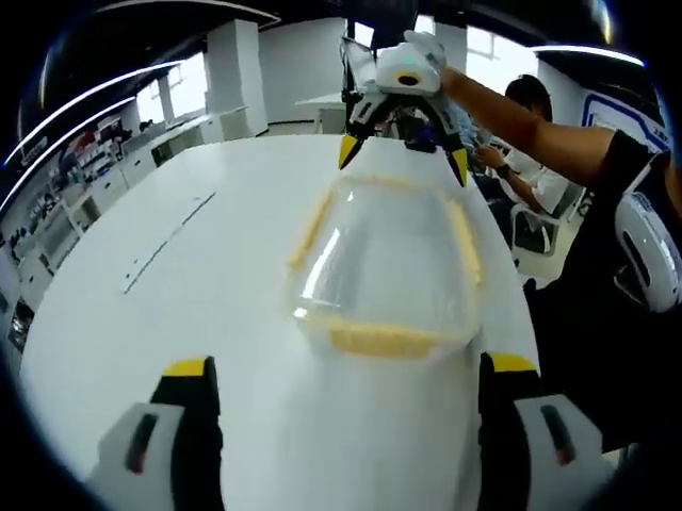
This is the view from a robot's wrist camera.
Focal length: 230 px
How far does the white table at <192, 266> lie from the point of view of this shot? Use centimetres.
27.1 centimetres
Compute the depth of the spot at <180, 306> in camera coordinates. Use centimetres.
22.3 centimetres
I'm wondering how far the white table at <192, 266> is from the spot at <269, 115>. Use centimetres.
518.7 centimetres
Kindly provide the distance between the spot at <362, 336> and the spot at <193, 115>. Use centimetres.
581.5 centimetres
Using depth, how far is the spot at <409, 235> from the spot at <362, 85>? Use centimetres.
68.6 centimetres
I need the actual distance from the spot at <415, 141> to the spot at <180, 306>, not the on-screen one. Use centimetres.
70.4 centimetres
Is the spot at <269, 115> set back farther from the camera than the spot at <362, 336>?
Yes
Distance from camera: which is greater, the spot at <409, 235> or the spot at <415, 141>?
The spot at <415, 141>
